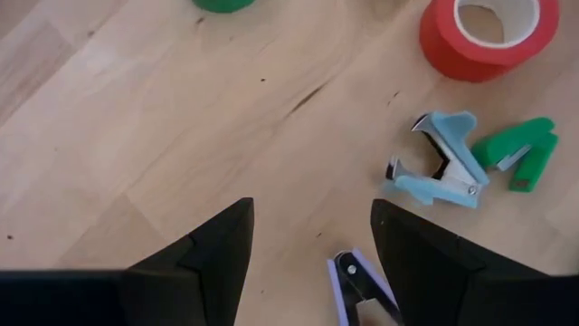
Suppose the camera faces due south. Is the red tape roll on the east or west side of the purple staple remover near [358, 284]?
west
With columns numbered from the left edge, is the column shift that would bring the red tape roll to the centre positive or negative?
negative
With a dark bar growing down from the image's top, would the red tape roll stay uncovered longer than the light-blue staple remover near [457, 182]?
no
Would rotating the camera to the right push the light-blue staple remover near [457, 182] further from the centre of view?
no
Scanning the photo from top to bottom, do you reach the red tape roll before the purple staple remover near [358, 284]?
yes
